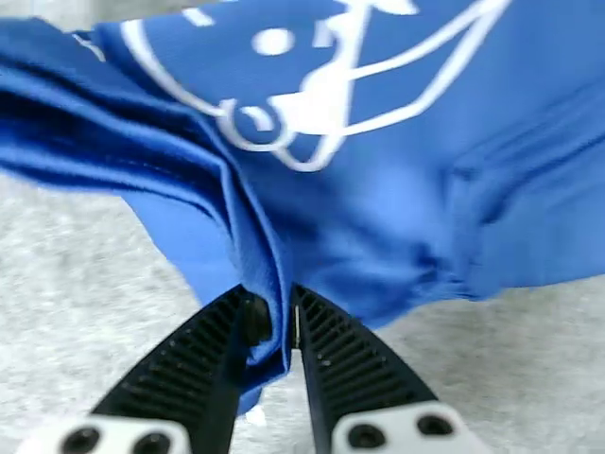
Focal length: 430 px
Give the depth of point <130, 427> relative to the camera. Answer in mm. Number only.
71
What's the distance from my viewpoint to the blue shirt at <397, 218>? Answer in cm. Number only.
18.9
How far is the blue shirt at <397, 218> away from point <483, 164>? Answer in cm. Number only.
4.1
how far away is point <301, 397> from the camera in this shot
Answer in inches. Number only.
9.3
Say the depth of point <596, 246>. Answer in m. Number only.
0.197
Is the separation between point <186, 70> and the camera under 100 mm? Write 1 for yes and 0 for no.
0
